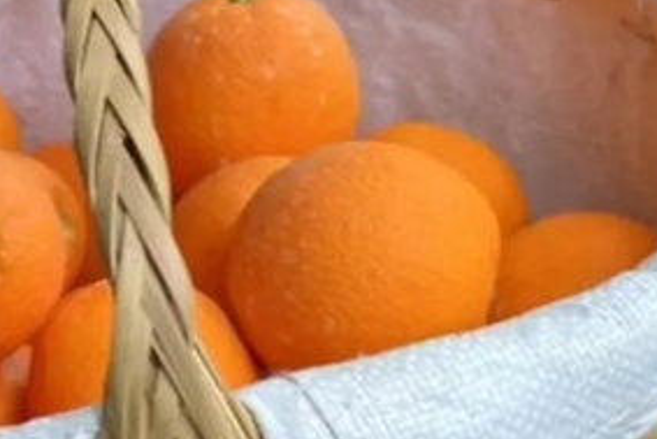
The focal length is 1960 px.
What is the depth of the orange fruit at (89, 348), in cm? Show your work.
Edge pixels: (26, 393), (254, 361)
Real size ≈ 7.3 cm
Size in the image = √((254 − 26)² + (393 − 361)²) = 230 px
Distance = focal length × real size ÷ size in the image = 1960 × 7.3 ÷ 230 = 62.2 cm
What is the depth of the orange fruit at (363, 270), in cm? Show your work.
Edge pixels: (228, 256), (501, 256)
Real size ≈ 8.7 cm
Size in the image = 501 − 228 = 273 px
Distance = focal length × real size ÷ size in the image = 1960 × 8.7 ÷ 273 = 62.5 cm
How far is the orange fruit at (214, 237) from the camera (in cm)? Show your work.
Edge pixels: (285, 156), (217, 302)
Real size ≈ 5.9 cm
Size in the image = √((285 − 217)² + (302 − 156)²) = 161 px
Distance = focal length × real size ÷ size in the image = 1960 × 5.9 ÷ 161 = 71.8 cm
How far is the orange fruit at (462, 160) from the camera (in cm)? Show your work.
Edge pixels: (396, 124), (529, 222)
Real size ≈ 6.7 cm
Size in the image = √((529 − 396)² + (222 − 124)²) = 165 px
Distance = focal length × real size ÷ size in the image = 1960 × 6.7 ÷ 165 = 79.6 cm
